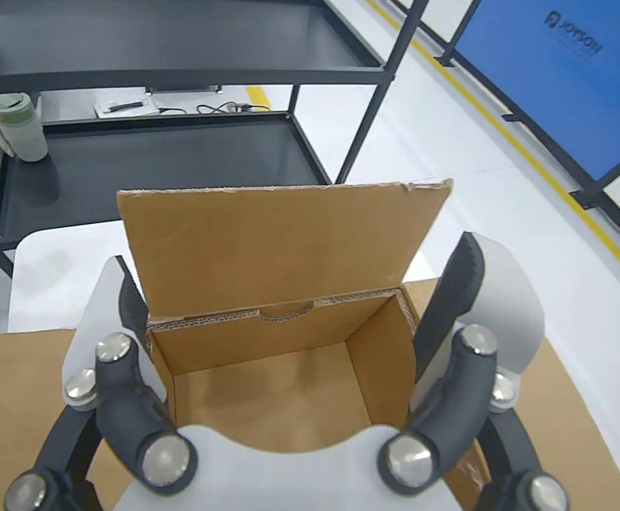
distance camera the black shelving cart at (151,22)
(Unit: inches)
19.2
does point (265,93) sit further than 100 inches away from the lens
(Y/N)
N
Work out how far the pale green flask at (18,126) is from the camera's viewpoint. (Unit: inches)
24.4
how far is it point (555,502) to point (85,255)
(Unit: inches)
19.6
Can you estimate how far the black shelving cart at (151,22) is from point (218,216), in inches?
20.0
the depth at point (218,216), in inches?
7.8
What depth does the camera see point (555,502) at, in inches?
2.7
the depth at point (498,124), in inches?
83.6
